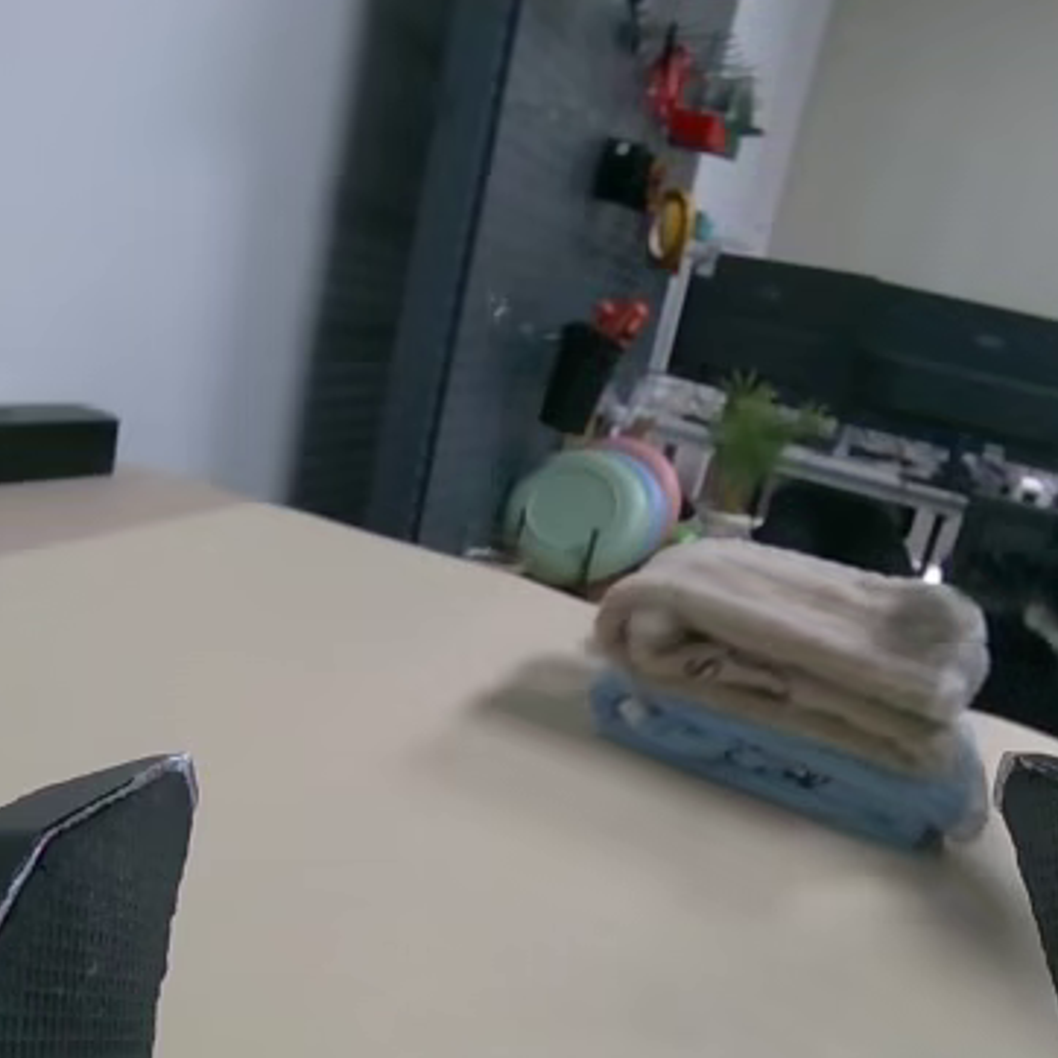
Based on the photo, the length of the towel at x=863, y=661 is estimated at 148 mm.
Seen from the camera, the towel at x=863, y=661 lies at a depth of 455 mm.
